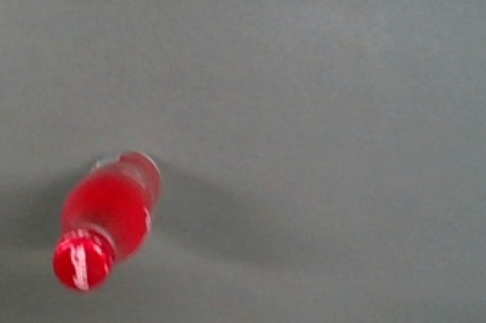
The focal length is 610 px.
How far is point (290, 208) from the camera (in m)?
0.45
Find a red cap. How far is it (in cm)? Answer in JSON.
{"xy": [86, 254], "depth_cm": 27.7}
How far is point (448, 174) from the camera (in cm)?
44.5
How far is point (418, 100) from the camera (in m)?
0.44
